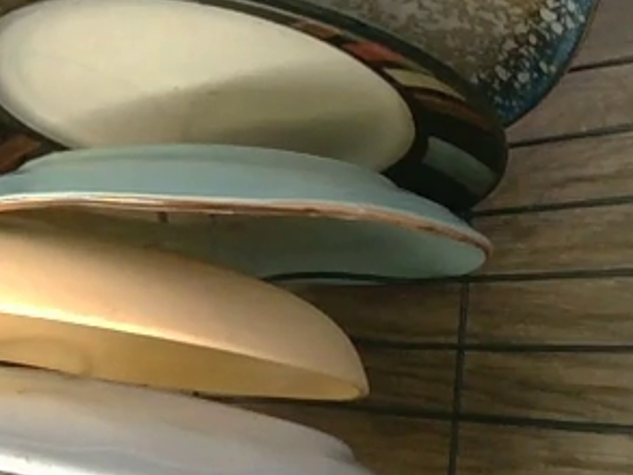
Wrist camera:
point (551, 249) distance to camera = 32.9 centimetres
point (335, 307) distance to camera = 38.4 centimetres
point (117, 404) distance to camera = 22.1 centimetres
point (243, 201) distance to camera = 22.1 centimetres
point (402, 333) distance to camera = 35.9 centimetres
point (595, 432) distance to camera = 30.1 centimetres
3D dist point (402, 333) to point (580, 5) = 15.7 centimetres
